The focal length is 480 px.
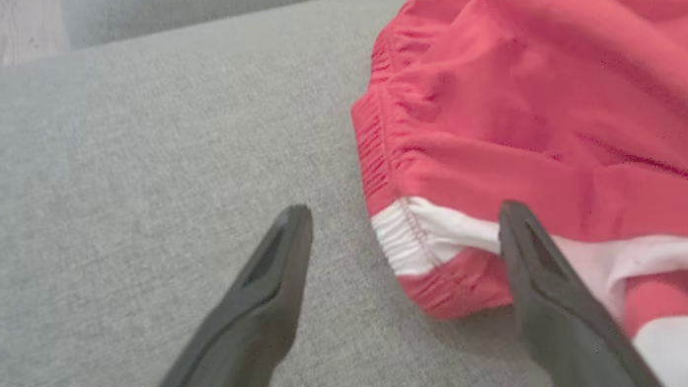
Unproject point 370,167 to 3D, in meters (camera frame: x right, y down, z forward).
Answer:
(0.009, -0.008, 0.150)

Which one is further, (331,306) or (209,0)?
(209,0)

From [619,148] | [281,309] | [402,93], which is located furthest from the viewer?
[402,93]

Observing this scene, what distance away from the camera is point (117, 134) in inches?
8.61

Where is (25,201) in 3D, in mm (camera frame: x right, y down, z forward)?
(-118, 3, 192)

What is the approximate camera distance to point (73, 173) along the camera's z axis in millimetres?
202

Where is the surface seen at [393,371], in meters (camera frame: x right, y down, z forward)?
(0.015, 0.052, 0.141)

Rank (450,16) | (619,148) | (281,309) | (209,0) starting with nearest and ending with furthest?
(281,309)
(619,148)
(450,16)
(209,0)

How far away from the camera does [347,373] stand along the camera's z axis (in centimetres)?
14.2

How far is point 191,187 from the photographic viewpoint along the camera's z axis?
0.19m

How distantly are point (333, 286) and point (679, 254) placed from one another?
10.1 cm

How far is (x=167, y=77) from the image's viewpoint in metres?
0.25

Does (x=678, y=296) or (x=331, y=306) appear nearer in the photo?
(x=678, y=296)

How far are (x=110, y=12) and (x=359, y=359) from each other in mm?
441

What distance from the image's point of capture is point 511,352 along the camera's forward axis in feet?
0.47

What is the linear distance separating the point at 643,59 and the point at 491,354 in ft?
0.32

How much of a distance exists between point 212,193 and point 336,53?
0.11 m

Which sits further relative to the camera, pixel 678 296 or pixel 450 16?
pixel 450 16

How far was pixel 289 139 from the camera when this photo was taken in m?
0.21

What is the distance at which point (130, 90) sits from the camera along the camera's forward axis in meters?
0.25

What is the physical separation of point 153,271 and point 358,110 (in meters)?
0.09

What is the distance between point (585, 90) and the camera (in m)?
0.14
